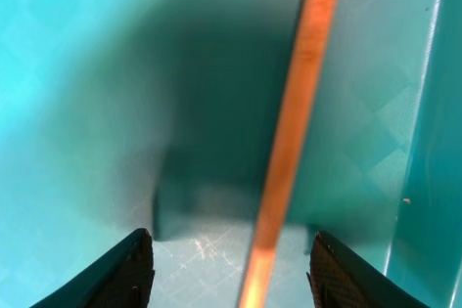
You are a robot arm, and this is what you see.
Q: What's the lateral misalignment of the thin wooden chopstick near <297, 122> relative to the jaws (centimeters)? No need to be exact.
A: right 2 centimeters
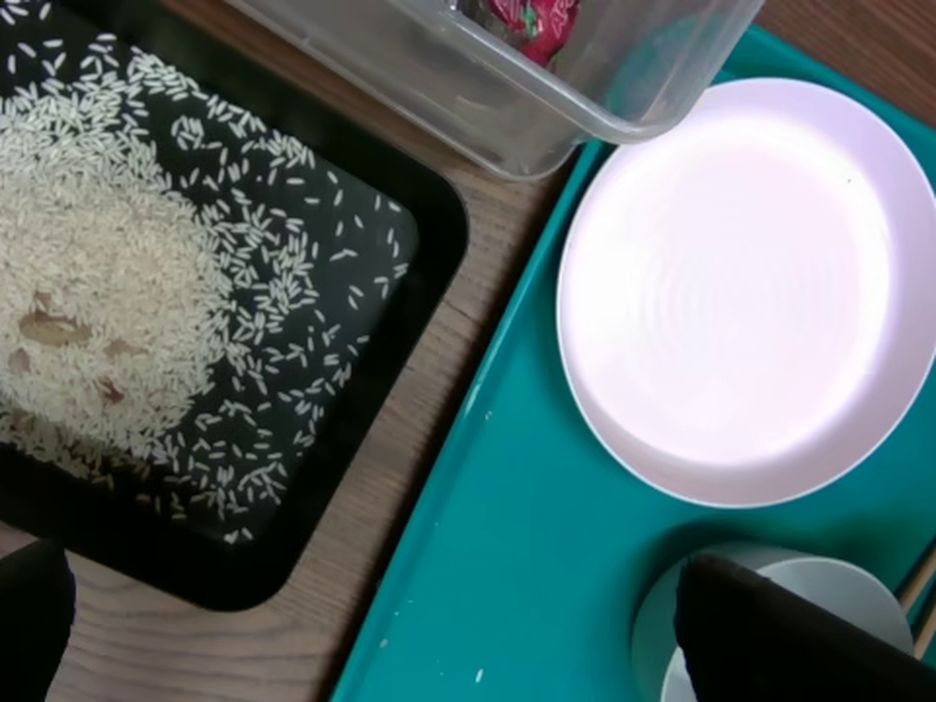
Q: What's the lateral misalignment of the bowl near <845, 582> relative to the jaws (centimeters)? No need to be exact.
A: right 20 centimeters
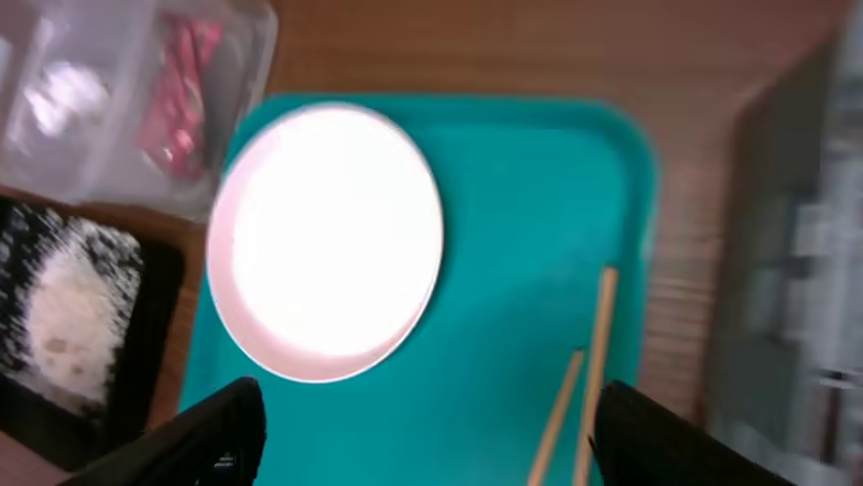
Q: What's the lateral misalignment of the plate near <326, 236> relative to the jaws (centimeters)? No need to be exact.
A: left 7 centimeters
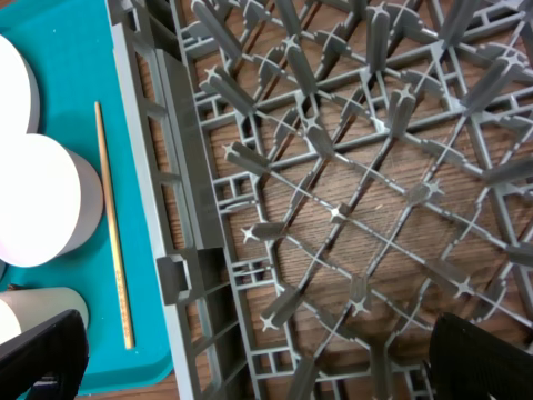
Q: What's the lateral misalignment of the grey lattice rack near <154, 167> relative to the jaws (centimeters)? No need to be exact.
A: left 7 centimeters
